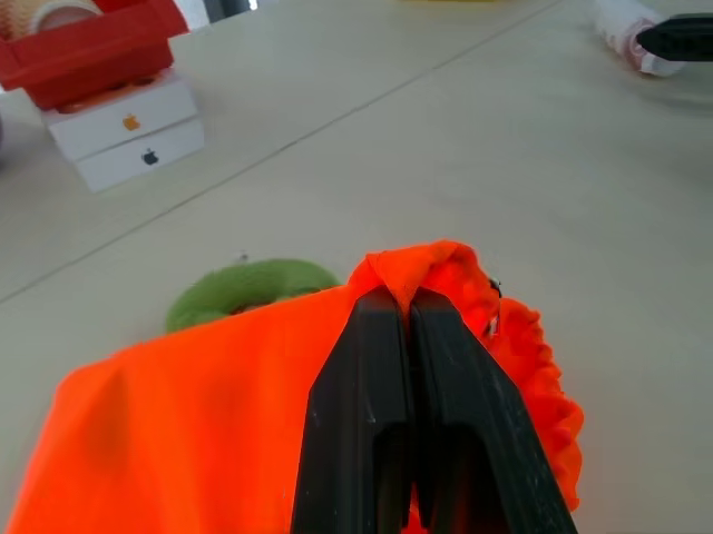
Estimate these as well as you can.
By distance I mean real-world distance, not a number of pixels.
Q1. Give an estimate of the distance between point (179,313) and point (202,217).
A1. 3.6 inches.

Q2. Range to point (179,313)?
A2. 7.8 inches.

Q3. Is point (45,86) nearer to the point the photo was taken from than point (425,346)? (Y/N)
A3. N.

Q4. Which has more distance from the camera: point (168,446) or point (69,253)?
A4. Point (69,253).

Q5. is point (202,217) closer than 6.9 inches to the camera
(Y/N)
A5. N.

